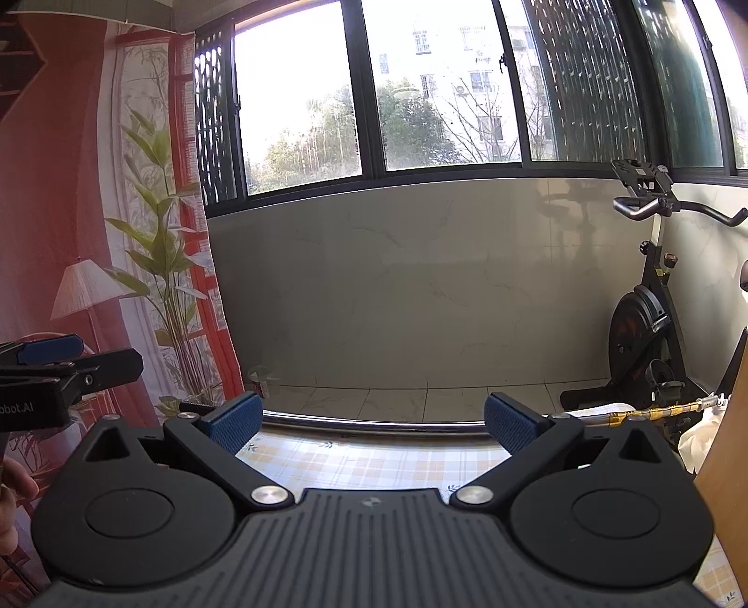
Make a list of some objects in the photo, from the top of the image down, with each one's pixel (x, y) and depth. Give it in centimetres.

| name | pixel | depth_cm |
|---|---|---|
| black exercise bike | [648, 368] | 71.5 |
| metal rail | [271, 418] | 70.3 |

